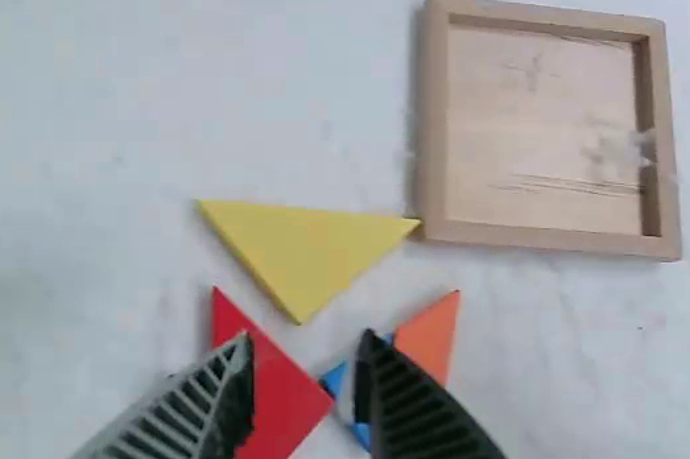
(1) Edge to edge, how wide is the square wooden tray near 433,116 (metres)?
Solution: ~0.126 m
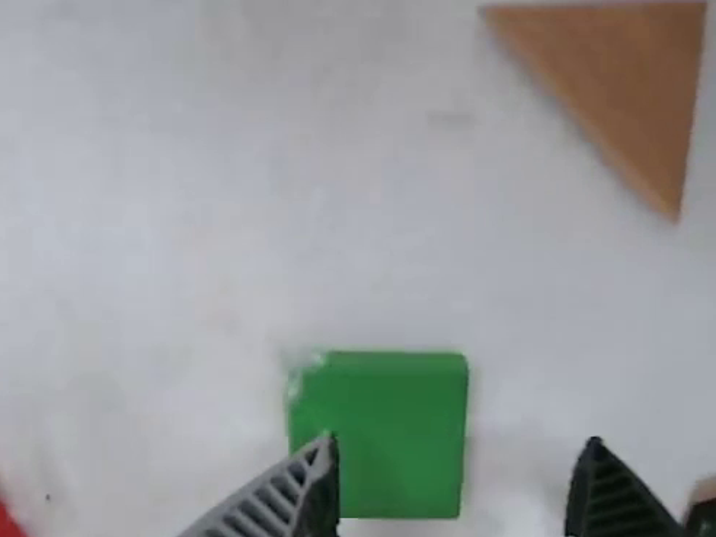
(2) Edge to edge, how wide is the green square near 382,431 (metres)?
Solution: ~0.037 m
